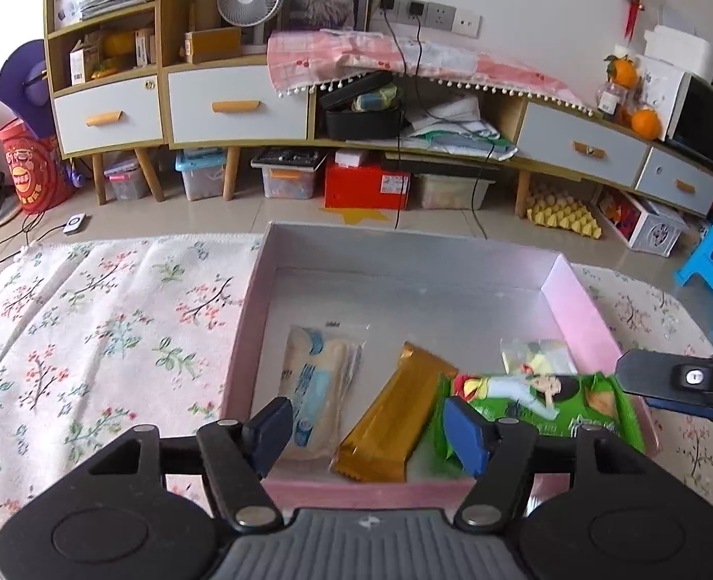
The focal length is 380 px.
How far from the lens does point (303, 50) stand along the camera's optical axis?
773mm

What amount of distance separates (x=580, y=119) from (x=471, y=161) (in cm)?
34.7

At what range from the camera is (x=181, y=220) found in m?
0.947

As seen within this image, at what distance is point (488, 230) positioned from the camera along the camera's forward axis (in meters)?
1.019

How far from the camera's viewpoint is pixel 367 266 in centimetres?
30.6

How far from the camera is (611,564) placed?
0.116ft

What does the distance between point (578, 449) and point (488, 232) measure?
1.011 metres

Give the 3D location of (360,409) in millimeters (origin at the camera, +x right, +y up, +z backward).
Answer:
(2, -71, -220)

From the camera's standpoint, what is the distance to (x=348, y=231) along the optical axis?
0.287 meters

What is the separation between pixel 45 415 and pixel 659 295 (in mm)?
605

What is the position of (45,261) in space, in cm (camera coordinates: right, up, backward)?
(-31.5, 3.5, -29.2)

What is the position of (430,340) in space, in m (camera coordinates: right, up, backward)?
(0.053, -0.036, -0.269)

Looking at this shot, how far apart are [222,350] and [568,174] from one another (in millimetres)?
1077

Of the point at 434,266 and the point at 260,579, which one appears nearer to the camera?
the point at 260,579

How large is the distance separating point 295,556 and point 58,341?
0.944 ft

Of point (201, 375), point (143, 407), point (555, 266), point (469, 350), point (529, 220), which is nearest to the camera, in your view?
point (143, 407)

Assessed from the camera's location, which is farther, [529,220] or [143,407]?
[529,220]

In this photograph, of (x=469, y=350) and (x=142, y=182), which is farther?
(x=142, y=182)

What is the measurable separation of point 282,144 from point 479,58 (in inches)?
21.87

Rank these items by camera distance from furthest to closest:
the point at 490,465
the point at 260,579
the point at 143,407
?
the point at 143,407
the point at 490,465
the point at 260,579

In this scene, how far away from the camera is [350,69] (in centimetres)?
78.9

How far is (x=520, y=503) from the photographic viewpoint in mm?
59

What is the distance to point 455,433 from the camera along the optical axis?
119mm
